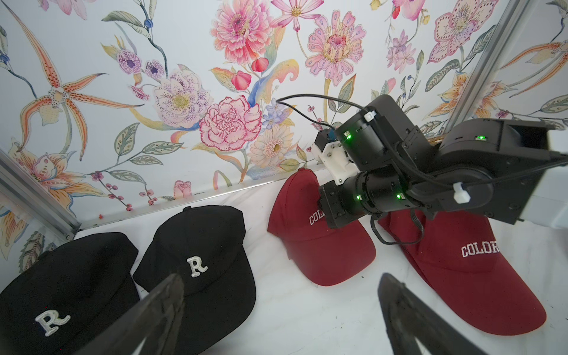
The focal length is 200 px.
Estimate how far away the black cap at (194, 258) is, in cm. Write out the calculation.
True size ≈ 20.4 cm
Edges: (171, 217), (234, 329)
Size in the image = √((234 − 171)² + (329 − 217)²) = 129 px
Distance = focal length × true size ÷ size in the image = 200 × 20.4 ÷ 129 = 31.6 cm
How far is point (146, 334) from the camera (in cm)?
7.2
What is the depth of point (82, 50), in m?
0.339
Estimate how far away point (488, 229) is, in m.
0.329
